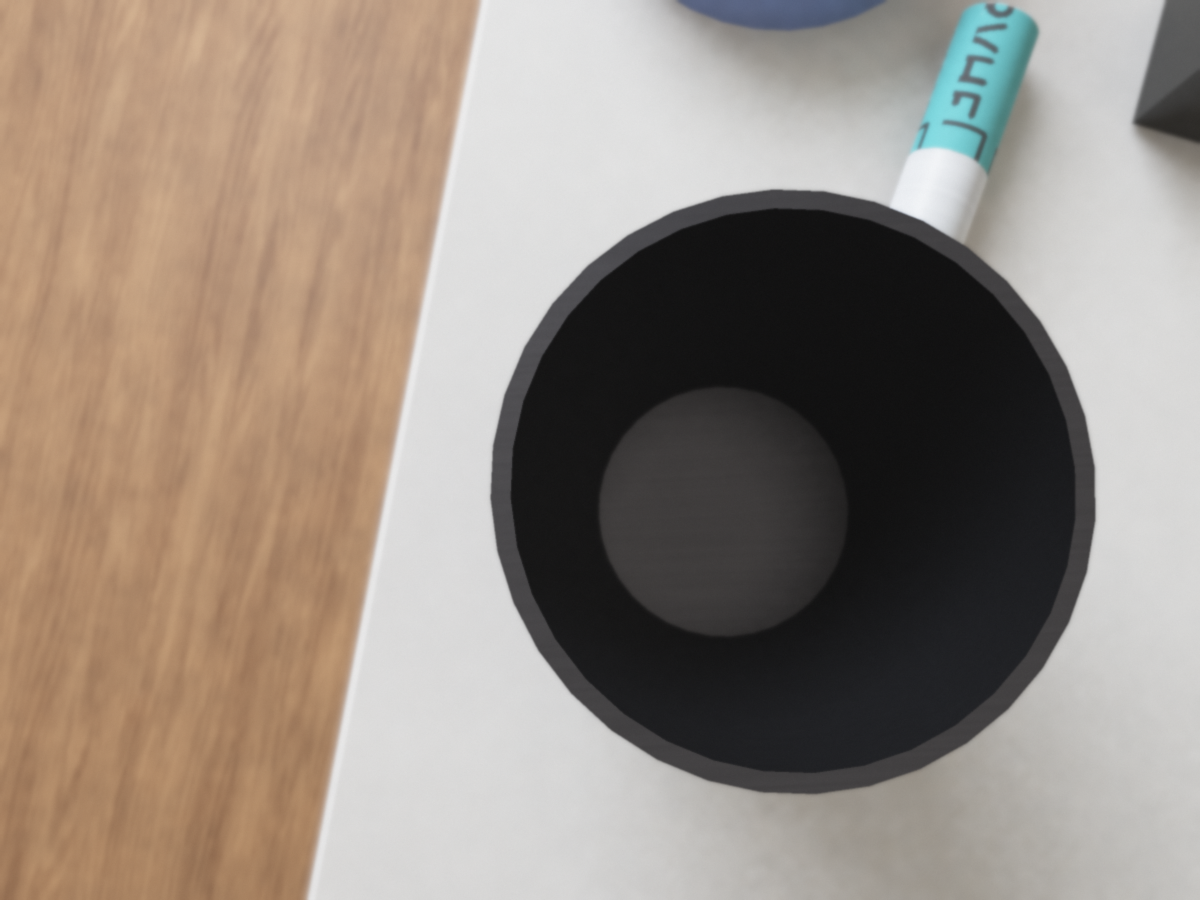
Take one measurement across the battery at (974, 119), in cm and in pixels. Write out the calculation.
Physical size ≈ 1.8 cm
Endpoints: (928, 103), (1003, 130)
Size in the image = √((1003 - 928)² + (130 - 103)²) = 80 px
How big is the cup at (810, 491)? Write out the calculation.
Physical size ≈ 8.9 cm
Endpoints: (491, 480), (1095, 502)
Size in the image = √((1095 - 491)² + (502 - 480)²) = 604 px
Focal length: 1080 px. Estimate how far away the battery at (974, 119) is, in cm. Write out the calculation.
Depth = focal length × physical size / size in the image = 1080 × 1.8 / 80 = 24.3 cm
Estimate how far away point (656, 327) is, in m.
0.198
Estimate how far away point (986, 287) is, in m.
0.162
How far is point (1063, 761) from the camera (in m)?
0.244
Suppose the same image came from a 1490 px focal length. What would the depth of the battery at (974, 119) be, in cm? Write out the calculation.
Depth = focal length × physical size / size in the image = 1490 × 1.8 / 80 = 33.5 cm
